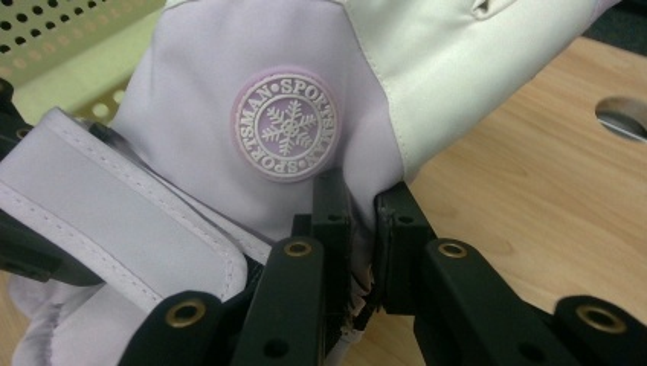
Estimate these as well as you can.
**Question:** Check whether the width of the round snowflake badge is under 5 cm. (yes/no)
**Answer:** Yes

